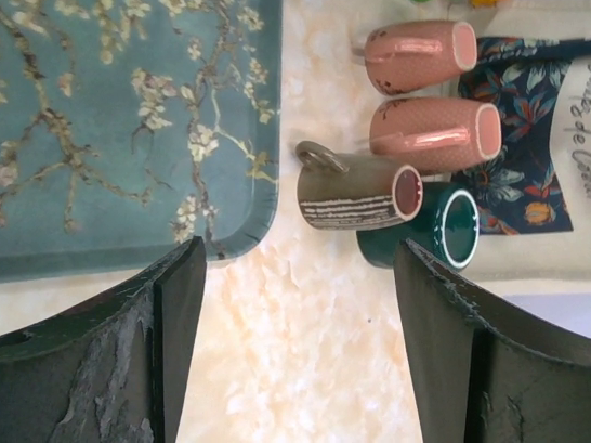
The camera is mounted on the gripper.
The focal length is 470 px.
Query: To get the green mug located at (444, 226) more centred, should the arm rotate the camera a bit right?
Result: yes
Query: After exchanging the two side halves of this picture, would the left half contain the green mug located at (444, 226)?
Result: yes
